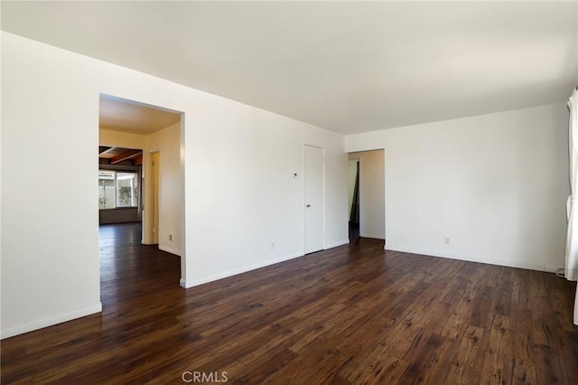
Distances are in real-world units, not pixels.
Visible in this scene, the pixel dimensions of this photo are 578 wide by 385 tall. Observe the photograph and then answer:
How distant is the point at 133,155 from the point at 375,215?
7.99 metres

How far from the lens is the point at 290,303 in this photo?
9.81ft

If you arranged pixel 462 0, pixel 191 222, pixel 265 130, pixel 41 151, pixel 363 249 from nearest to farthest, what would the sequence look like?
pixel 462 0
pixel 41 151
pixel 191 222
pixel 265 130
pixel 363 249

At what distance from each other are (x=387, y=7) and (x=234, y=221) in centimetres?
310

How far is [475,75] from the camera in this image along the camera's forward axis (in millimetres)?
3025

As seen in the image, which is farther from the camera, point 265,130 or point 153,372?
point 265,130

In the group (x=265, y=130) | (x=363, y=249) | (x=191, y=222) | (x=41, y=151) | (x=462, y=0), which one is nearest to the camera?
(x=462, y=0)

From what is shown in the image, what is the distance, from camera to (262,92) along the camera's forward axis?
3559mm

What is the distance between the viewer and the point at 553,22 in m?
2.06

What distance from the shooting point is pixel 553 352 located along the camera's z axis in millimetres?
2074

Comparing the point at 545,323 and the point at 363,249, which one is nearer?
the point at 545,323

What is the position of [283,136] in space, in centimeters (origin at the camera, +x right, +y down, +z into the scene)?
(-10, -101, 479)

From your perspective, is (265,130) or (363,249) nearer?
(265,130)

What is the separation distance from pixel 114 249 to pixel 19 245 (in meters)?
3.87

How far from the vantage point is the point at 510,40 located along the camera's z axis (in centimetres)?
230

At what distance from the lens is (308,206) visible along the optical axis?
5.36 m

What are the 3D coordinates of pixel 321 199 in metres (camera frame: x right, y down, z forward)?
(0.68, 0.14, 5.70)

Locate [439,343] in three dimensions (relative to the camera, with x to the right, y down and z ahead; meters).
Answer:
(1.23, 1.24, 2.20)

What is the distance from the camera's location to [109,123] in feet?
17.0

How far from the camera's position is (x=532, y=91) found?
3535 mm

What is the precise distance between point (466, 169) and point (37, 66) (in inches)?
235

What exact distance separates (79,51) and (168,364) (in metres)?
2.88

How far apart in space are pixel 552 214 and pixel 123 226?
39.1 feet
